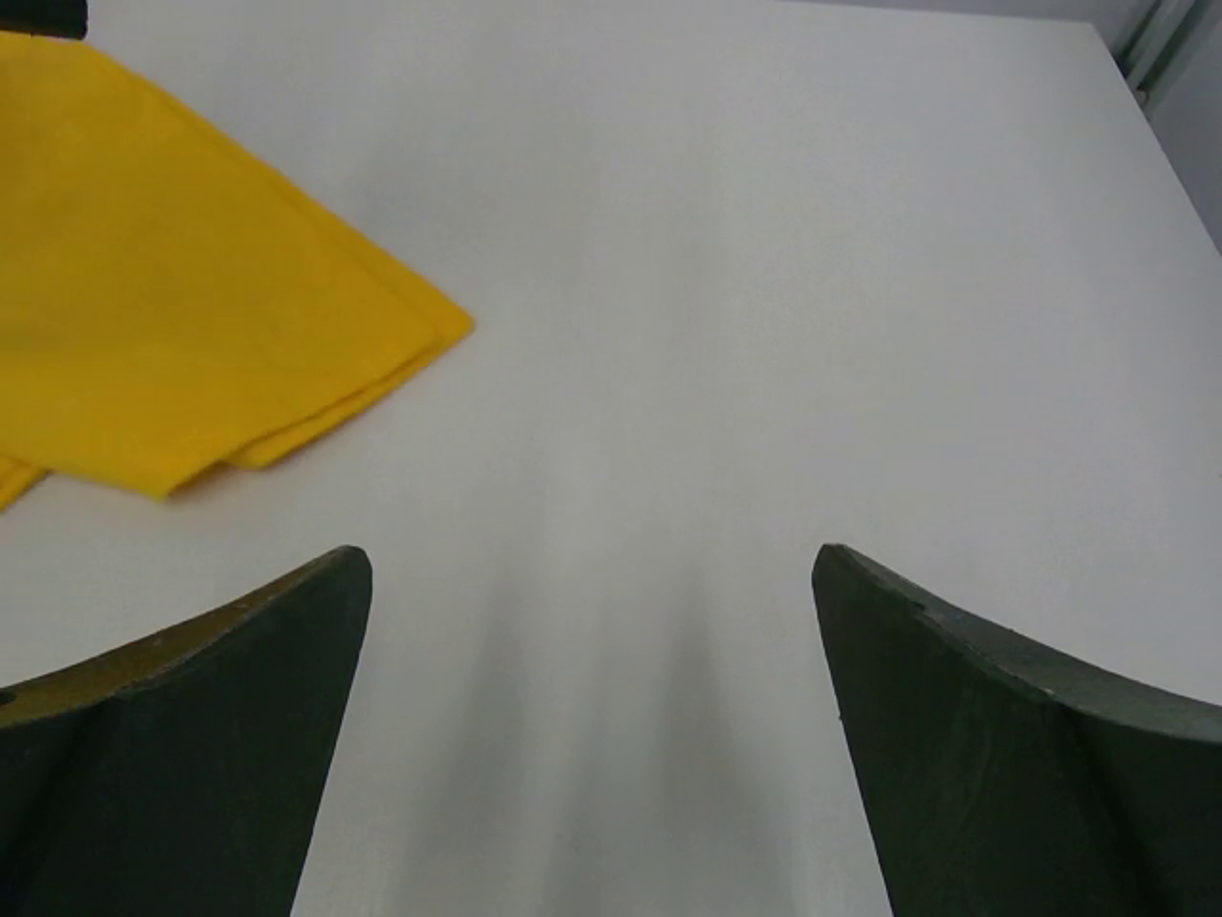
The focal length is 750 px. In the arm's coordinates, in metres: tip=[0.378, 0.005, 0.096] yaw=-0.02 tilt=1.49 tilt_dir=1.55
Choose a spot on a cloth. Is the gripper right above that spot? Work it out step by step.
Cloth: pixel (197, 319)
Spot straight below the gripper: (588, 698)
Error right in the image ~ -0.152 m
Error up in the image ~ 0.142 m
Image right, in the arm's axes = (cos(yaw), sin(yaw)) = (cos(-0.02), sin(-0.02)) = (1.000, -0.020)
Image up, in the arm's axes = (-sin(yaw), cos(yaw)) = (0.020, 1.000)
Move = error right * image right + error up * image up = -0.152 * (1.000, -0.020) + 0.142 * (0.020, 1.000) = (-0.149, 0.145) m
New position = tip + move = (0.378, 0.005) + (-0.149, 0.145) = (0.229, 0.150) m
Distance to move = sqrt((-0.149)**2 + 0.145**2) = 0.208 m
Lined up (within 0.02 m)? 0.208 >= 0.02, so no
